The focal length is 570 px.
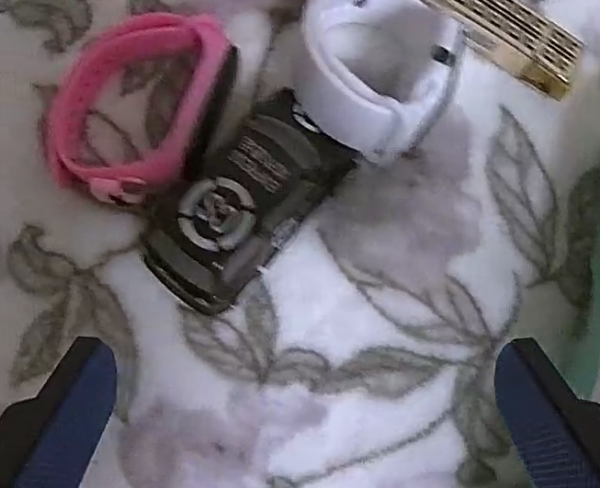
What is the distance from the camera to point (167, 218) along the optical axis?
0.14 m

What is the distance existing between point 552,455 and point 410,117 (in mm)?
93

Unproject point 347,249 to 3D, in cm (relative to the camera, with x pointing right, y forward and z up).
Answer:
(1.4, 16.9, -0.2)

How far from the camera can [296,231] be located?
0.17 m

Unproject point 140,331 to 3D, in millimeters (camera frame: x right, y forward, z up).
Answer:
(-47, 161, -26)

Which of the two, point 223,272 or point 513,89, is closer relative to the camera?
point 223,272

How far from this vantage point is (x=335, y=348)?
0.539 ft

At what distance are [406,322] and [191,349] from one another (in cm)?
6.4

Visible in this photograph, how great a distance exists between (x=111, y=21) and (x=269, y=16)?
5.5 centimetres

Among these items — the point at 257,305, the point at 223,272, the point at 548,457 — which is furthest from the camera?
the point at 257,305

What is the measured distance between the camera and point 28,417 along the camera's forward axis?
8.4 cm

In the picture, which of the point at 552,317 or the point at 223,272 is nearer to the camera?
the point at 223,272

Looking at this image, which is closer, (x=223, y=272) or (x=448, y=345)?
(x=223, y=272)

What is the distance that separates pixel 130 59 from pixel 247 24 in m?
0.04

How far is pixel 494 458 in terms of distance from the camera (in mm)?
162

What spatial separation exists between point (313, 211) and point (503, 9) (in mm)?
96

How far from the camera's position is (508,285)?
0.561 ft

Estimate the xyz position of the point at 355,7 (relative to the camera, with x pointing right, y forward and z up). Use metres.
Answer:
(0.018, 0.176, 0.078)

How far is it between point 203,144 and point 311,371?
0.07m

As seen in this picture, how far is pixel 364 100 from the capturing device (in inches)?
5.63

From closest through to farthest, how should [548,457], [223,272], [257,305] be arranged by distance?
[548,457] → [223,272] → [257,305]

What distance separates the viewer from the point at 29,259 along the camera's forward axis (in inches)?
6.34

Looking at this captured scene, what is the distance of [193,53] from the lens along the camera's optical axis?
176 millimetres
